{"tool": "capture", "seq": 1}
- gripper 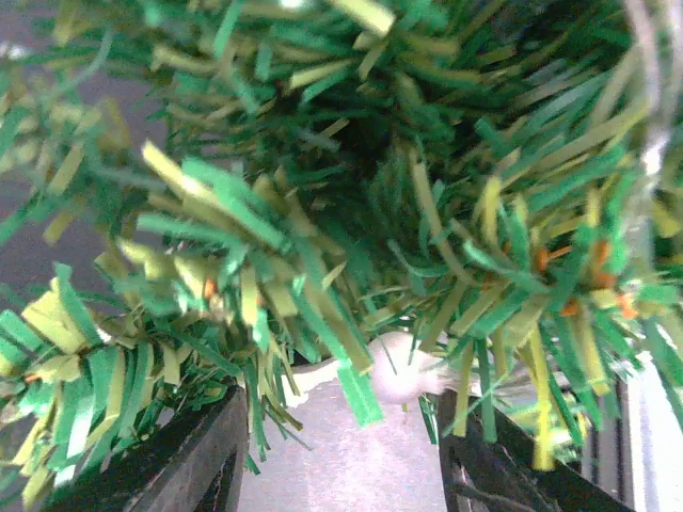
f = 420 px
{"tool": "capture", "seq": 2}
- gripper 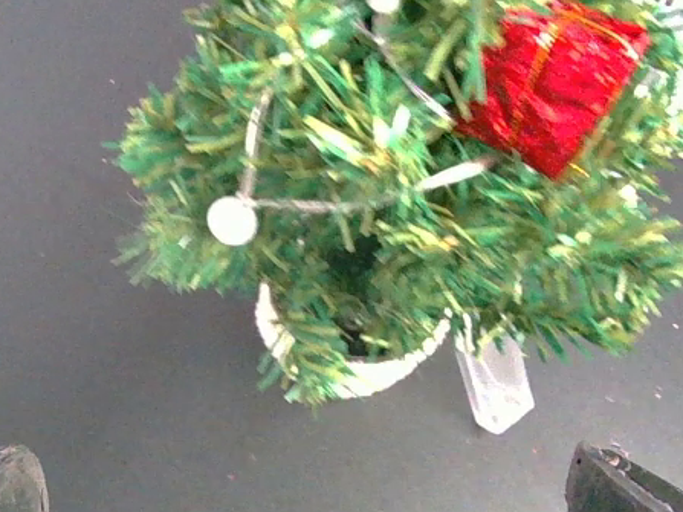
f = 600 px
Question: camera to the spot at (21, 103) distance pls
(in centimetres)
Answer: about 44.9 cm

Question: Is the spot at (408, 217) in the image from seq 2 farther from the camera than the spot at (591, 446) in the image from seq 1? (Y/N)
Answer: N

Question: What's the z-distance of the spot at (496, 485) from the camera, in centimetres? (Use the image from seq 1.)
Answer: about 6.0 cm

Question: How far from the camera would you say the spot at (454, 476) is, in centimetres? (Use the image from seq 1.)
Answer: about 8.2 cm

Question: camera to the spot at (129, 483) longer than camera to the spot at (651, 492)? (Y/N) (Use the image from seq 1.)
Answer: N

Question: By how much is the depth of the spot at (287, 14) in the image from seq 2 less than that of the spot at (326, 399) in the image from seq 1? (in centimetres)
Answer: 10.4 cm

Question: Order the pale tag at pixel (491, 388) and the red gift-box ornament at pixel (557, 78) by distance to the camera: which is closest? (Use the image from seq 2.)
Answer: the red gift-box ornament

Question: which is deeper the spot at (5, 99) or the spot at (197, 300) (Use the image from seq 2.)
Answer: the spot at (5, 99)

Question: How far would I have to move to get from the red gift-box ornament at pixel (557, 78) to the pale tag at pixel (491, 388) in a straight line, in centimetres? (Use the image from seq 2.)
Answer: about 25.3 cm

